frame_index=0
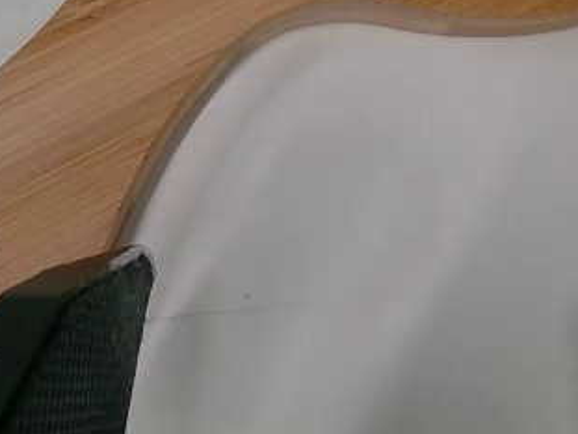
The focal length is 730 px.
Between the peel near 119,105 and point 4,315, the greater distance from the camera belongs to the peel near 119,105.
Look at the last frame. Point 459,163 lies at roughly 152 mm from the camera.
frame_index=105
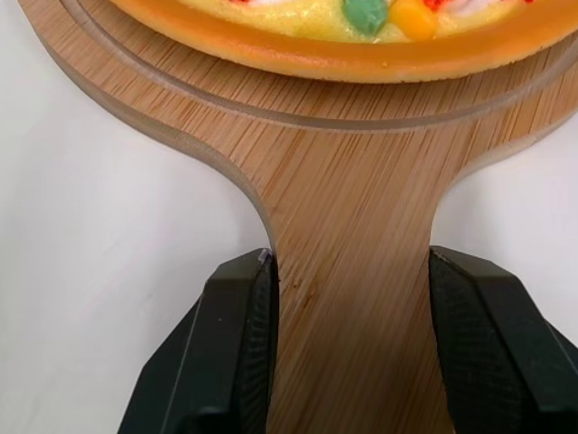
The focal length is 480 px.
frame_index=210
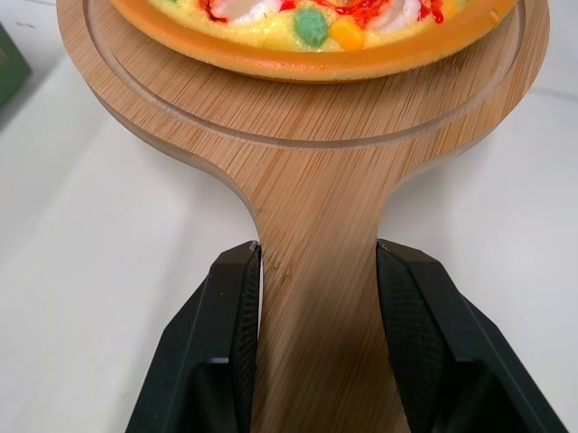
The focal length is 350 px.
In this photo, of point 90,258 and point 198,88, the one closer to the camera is point 198,88.
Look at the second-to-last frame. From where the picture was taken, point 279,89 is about 110 mm away.
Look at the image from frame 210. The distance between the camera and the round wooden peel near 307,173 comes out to 105 mm.
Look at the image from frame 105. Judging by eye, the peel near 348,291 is 95 mm from the camera.
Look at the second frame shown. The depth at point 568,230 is 120 mm.
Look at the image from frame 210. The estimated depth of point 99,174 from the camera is 157 mm.
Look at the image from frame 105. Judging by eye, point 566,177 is 127 mm from the camera.
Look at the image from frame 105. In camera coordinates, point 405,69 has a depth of 100 mm.
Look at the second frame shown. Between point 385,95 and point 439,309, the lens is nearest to point 439,309.
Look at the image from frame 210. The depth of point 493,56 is 123 mm.
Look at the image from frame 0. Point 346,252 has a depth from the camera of 147 mm.
